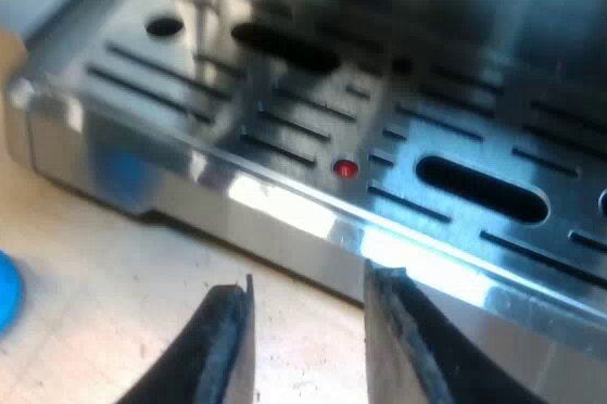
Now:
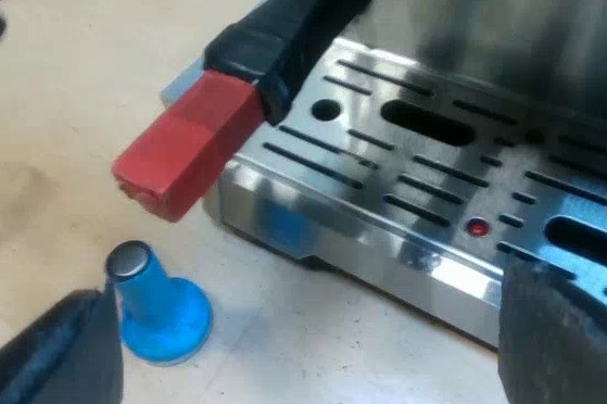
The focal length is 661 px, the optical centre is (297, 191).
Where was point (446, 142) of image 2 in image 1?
[307, 71]
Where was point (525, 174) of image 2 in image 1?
[395, 108]
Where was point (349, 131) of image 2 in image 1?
[195, 55]
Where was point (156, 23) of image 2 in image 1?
out of view
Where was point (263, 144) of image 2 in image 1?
[87, 69]
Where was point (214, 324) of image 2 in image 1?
[26, 299]
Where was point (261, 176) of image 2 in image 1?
[84, 109]
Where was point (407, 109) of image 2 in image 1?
[262, 31]
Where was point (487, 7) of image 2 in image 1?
out of view
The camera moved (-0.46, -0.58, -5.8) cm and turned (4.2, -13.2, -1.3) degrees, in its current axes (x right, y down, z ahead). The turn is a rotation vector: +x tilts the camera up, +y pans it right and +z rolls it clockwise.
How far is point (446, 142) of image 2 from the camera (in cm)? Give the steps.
Same point in image 1: (307, 71)
Lens distortion: small
With the camera's turn undone = (307, 71) rotated by (-4.2, 13.2, 1.3) degrees = (464, 120)
Disparity in y = 120 - 142 = -22 px
Pixels from centre = 120 - 191 = -71 px
Depth = (focal length * move down - pixels from centre * move ahead) / disparity = (661 * (-0.58) - (-71) * (-5.8)) / (-22) = (-383.38 - 411.8) / (-22) = -795.18 / (-22) = 36.1 cm
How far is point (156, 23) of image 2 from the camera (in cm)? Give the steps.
Same point in image 1: out of view, so can't triangulate
Depth: about 57.5 cm
